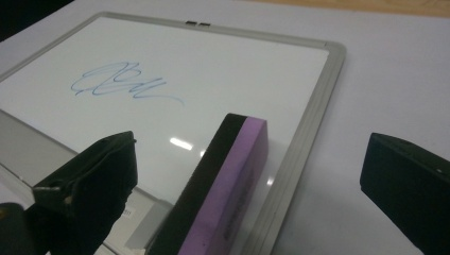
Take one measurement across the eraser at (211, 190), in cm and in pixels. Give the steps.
Physical size ≈ 3.8 cm
Edge pixels: (190, 178), (240, 208)
Size in pixels = √((240 − 190)² + (208 − 178)²) = 58 px
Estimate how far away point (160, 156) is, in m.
0.217
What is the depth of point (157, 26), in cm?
37.4
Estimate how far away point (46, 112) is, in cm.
28.4
